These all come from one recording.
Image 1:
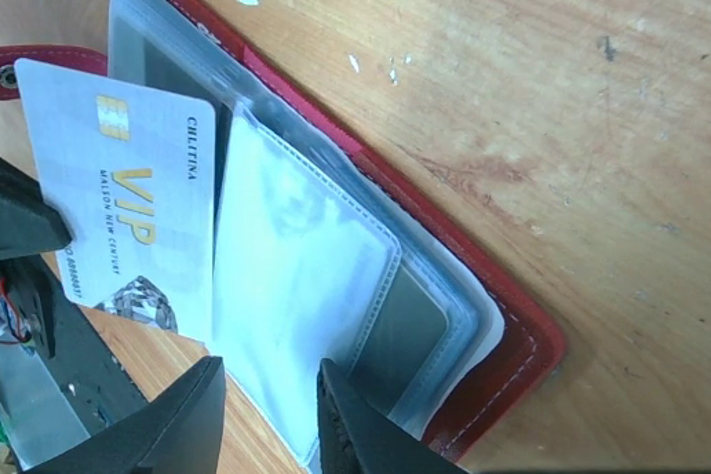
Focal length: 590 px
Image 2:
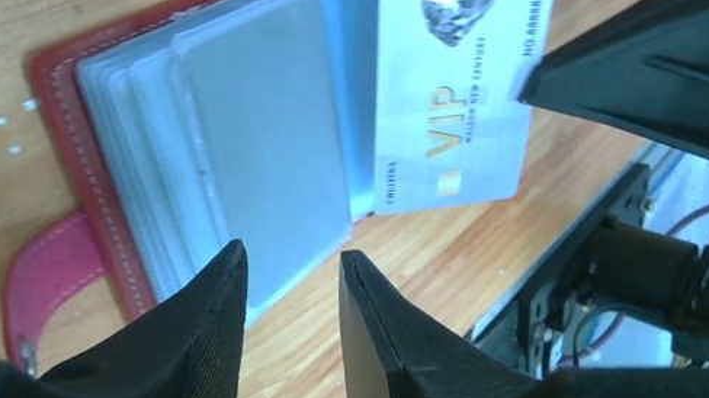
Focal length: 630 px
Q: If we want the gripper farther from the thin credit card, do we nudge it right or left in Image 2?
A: Left.
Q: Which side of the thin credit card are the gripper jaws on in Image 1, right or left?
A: Right.
